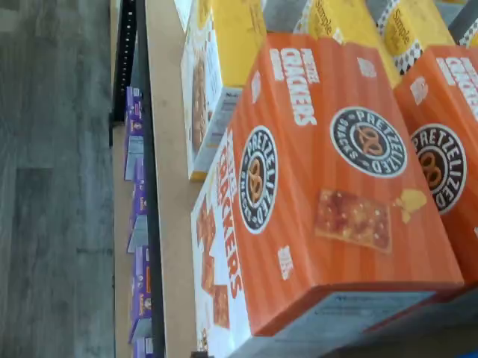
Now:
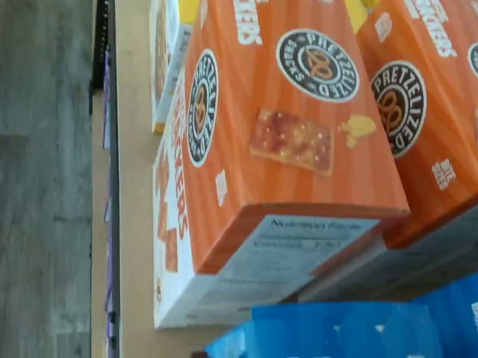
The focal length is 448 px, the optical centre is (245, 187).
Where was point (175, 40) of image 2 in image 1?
[217, 100]
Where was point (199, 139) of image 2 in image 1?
[255, 207]
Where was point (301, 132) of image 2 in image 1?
[360, 210]
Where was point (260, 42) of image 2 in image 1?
[315, 123]
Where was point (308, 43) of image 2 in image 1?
[358, 121]
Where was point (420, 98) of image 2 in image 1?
[460, 162]
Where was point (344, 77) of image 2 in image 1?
[393, 152]
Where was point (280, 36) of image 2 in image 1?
[332, 115]
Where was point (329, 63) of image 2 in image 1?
[379, 138]
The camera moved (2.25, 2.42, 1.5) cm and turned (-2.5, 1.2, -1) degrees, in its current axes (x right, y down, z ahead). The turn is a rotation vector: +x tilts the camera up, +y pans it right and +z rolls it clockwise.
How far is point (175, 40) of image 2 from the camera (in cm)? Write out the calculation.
Match in image 1: (217, 100)
Lens distortion: small
Corrected for the turn = (217, 100) rotated by (2.5, -1.2, 1) degrees = (209, 79)
Parallax in y = 79 - 40 = 39 px
Pixels from centre = 79 - 187 = -108 px
Depth = (focal length · move down - pixels from centre · move ahead) / parallax = (448 · 2.42 - (-108) · 1.5) / 39 = (1084.16 - (-162)) / 39 = 1246.16 / 39 = 32.0 cm
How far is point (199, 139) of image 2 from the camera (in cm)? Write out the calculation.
Match in image 1: (255, 207)
Lens distortion: small
Corrected for the turn = (255, 207) rotated by (2.5, -1.2, 1) degrees = (245, 188)
Parallax in y = 188 - 139 = 49 px
Pixels from centre = 188 - 187 = 1 px
Depth = (focal length · move down - pixels from centre · move ahead) / parallax = (448 · 2.42 - 1 · 1.5) / 49 = (1084.16 - 1.5) / 49 = 1082.66 / 49 = 22.1 cm
